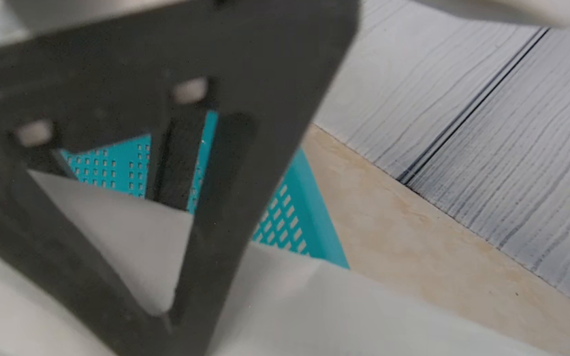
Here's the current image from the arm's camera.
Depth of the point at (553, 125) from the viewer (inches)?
19 inches.
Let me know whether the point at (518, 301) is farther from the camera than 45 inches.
No.
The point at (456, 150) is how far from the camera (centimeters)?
53 centimeters.
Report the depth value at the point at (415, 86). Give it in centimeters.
53 centimeters.
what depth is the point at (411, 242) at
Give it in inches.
19 inches.
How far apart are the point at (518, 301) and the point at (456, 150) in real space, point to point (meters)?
0.14 meters.
